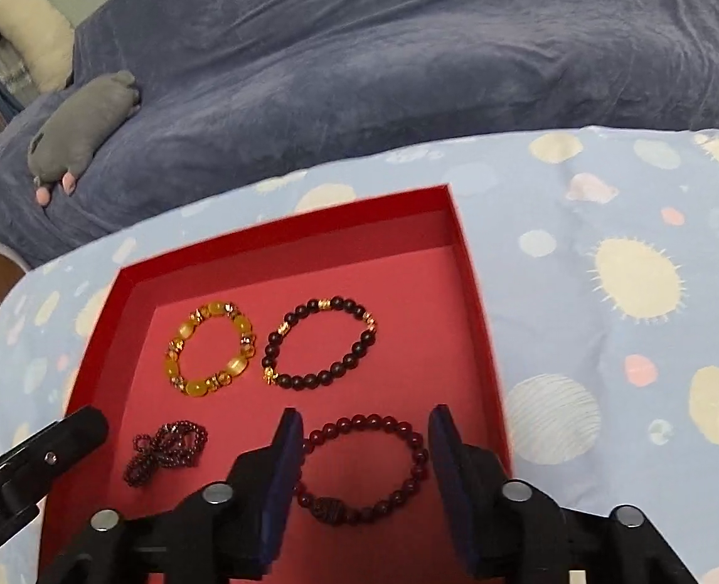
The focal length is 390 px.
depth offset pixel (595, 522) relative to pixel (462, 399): -4.5 inches.
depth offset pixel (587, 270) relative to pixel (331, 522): 2.0 inches.
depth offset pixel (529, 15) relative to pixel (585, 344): 19.8 inches.
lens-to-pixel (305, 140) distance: 28.1 inches.
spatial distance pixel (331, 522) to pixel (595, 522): 4.8 inches.
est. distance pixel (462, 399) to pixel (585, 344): 2.9 inches.
